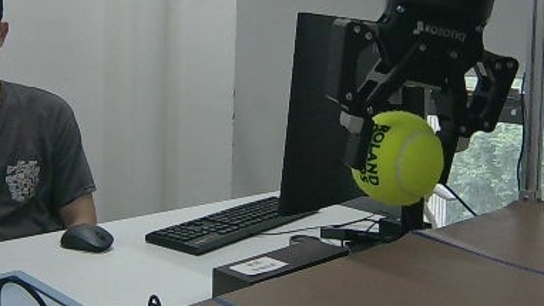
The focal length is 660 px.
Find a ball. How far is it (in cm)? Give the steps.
Pixel: (405, 160)
Endpoints: (384, 203), (418, 117)
Apparent span = sqrt((418 - 384)^2 + (203 - 117)^2) = 92 px
Actual span: about 6.4 cm
Depth = focal length * actual span / apparent span = 660 * 6.4 / 92 = 45.9 cm
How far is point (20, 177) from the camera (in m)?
1.464
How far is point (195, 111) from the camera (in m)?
2.481
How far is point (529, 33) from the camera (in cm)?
129.6
